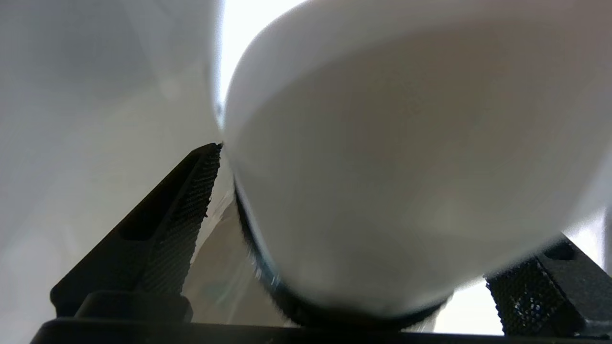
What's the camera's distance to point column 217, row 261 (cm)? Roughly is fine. ~25 centimetres
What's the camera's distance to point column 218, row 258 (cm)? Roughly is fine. ~25 centimetres
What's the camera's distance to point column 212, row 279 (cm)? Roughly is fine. ~24 centimetres
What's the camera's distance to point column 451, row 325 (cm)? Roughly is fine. ~24 centimetres
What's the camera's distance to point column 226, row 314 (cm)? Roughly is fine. ~23 centimetres
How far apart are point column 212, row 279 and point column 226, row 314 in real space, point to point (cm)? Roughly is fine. ~3 centimetres
